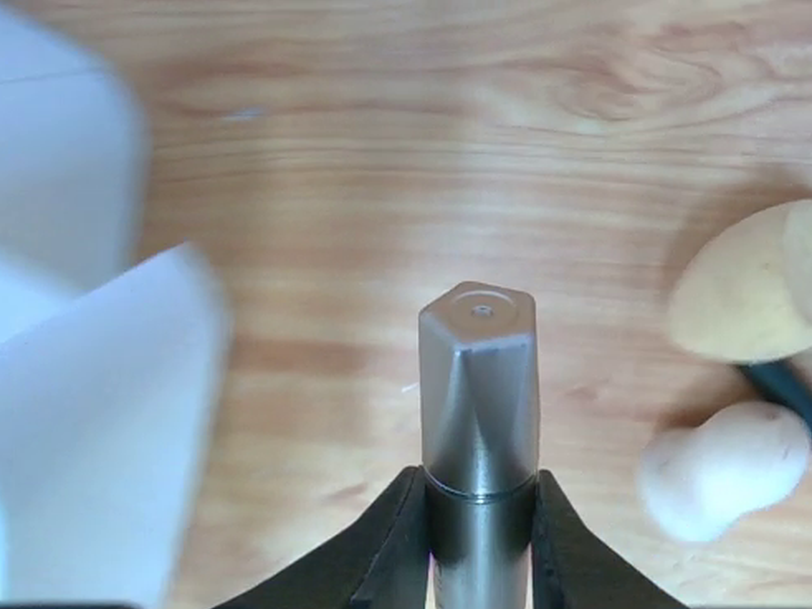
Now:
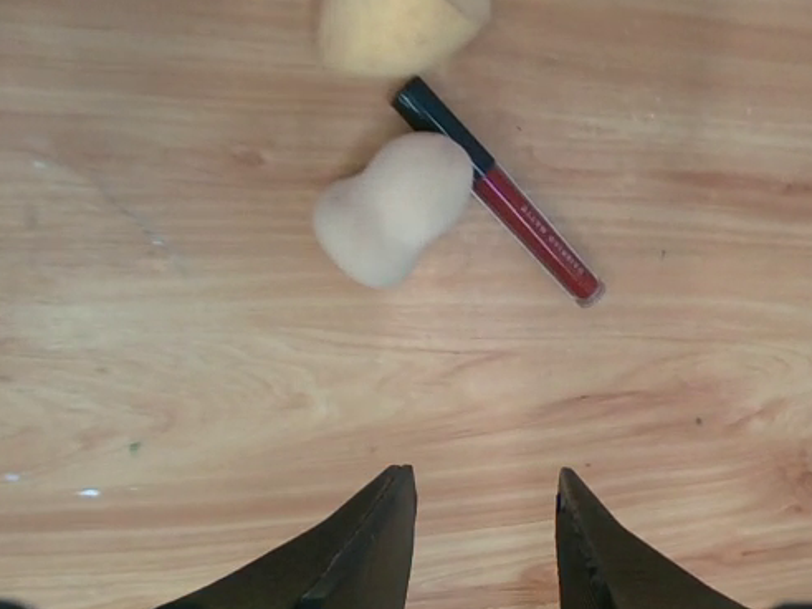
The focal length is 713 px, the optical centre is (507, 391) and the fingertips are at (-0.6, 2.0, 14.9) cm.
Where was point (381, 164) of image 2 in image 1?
[713, 437]
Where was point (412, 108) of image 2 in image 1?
[755, 375]
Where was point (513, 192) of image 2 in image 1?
out of view
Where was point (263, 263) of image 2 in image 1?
[584, 477]
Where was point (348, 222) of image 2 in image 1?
[669, 493]
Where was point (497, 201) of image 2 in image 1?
out of view
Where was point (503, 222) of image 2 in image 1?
out of view
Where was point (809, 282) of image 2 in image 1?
out of view
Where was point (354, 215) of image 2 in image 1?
[676, 490]
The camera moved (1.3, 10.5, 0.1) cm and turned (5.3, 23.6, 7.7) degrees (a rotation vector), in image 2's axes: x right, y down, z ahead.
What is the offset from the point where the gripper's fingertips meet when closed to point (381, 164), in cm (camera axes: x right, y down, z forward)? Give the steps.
In image 1: (713, 437)
Lens distortion: small
Without the rotation = (713, 437) rotated by (-5.3, -23.6, -7.7) degrees = (423, 494)
Shift in y = 494 − 164 = 330 px
Pixels from centre = 494 − 391 = 103 px
Depth = (focal length × move down − pixels from centre × move ahead) ÷ shift = (713 × 10.5 − 103 × 0.1) ÷ 330 = (7486.5 − 10.3) ÷ 330 = 7476.2 ÷ 330 = 22.7 cm
Right of the camera = (x − centre x) × depth ÷ focal length = (381 − 507) × 22.7 ÷ 713 = -4.0 cm
Down from the camera = (y − centre y) × depth ÷ focal length = (164 − 391) × 22.7 ÷ 713 = -7.2 cm
From the fingertips = (right, down, depth) − fingertips = (-4.0, -7.2, 22.7) − (-0.6, 2.0, 14.9) = (-3.4, -9.2, 7.8) cm
Would closing now pinch that exact spot? no
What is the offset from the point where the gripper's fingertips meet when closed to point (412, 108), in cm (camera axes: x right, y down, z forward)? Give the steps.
In image 1: (755, 375)
Lens distortion: small
Without the rotation = (755, 375) rotated by (-5.3, -23.6, -7.7) degrees = (453, 429)
Shift in y = 429 − 108 = 321 px
Pixels from centre = 429 − 391 = 38 px
Depth = (focal length × move down − pixels from centre × move ahead) ÷ shift = (713 × 10.5 − 38 × 0.1) ÷ 321 = (7486.5 − 3.8) ÷ 321 = 7482.7 ÷ 321 = 23.3 cm
Right of the camera = (x − centre x) × depth ÷ focal length = (412 − 507) × 23.3 ÷ 713 = -3.1 cm
Down from the camera = (y − centre y) × depth ÷ focal length = (108 − 391) × 23.3 ÷ 713 = -9.2 cm
From the fingertips = (right, down, depth) − fingertips = (-3.1, -9.2, 23.3) − (-0.6, 2.0, 14.9) = (-2.5, -11.2, 8.4) cm
Would closing now pinch that exact spot? no
